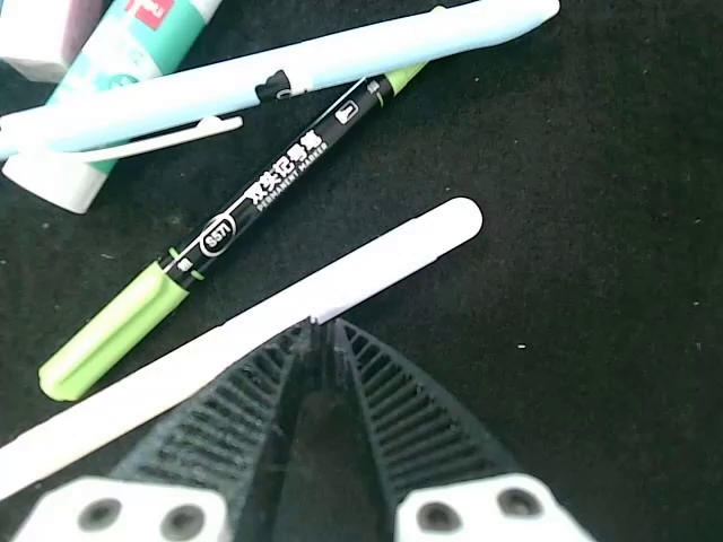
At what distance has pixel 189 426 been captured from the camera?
3.61 inches

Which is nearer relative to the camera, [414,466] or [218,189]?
[414,466]

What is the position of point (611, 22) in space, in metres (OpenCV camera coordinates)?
(0.076, -0.072, 0.153)

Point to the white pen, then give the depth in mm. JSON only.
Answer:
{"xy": [384, 263], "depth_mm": 138}

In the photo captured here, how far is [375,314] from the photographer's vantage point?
0.478 feet

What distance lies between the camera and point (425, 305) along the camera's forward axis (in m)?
0.14

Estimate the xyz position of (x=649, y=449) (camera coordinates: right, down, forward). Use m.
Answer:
(0.082, 0.052, 0.143)

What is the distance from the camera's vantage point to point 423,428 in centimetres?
9.4

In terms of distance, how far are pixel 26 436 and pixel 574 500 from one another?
0.15 meters

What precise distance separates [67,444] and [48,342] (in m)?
0.03

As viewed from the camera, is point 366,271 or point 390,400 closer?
point 390,400

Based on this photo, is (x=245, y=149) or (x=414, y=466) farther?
(x=245, y=149)

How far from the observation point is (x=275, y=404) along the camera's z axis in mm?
99

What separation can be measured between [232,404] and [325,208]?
6.8 centimetres

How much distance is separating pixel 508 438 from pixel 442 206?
6.8 centimetres

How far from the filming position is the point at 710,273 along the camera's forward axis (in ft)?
0.49

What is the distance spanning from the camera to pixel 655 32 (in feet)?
0.50

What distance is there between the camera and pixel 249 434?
0.09 m
